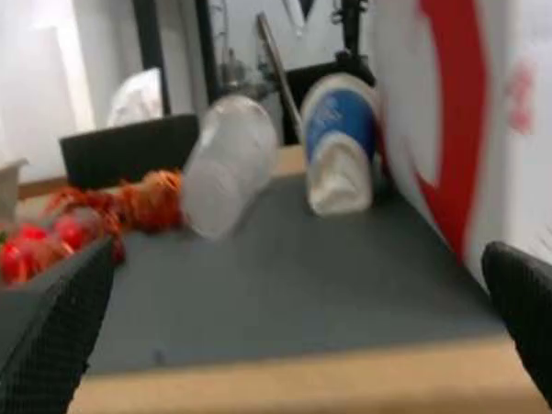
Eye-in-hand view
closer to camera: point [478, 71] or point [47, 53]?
That's point [478, 71].

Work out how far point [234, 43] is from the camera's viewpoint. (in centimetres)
274 centimetres from the camera.

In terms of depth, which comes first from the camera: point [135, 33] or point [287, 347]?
Point [287, 347] is closer to the camera.

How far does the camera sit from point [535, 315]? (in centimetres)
Its depth is about 10 centimetres.

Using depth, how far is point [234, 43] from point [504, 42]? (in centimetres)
I'd say 266 centimetres.

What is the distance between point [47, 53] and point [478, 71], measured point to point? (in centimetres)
I'd say 81 centimetres.

